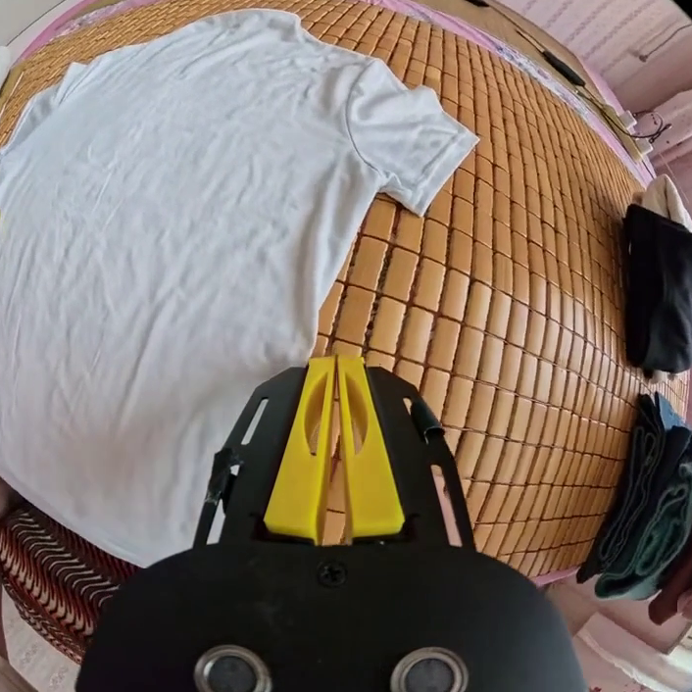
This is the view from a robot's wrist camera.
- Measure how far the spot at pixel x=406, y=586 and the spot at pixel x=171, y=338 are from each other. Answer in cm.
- 22.1 centimetres
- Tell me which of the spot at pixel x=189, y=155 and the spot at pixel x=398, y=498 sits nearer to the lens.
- the spot at pixel x=398, y=498
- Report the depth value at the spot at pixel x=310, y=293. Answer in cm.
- 21.1 centimetres
